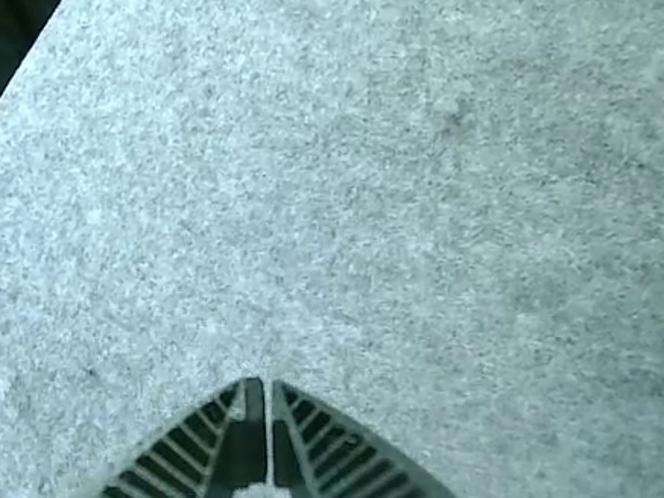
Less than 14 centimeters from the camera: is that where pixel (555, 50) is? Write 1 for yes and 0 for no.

0

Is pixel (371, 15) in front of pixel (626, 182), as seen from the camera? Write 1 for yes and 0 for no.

0

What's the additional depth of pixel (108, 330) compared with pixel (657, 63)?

6 centimeters

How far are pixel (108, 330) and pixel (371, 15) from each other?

19 centimeters

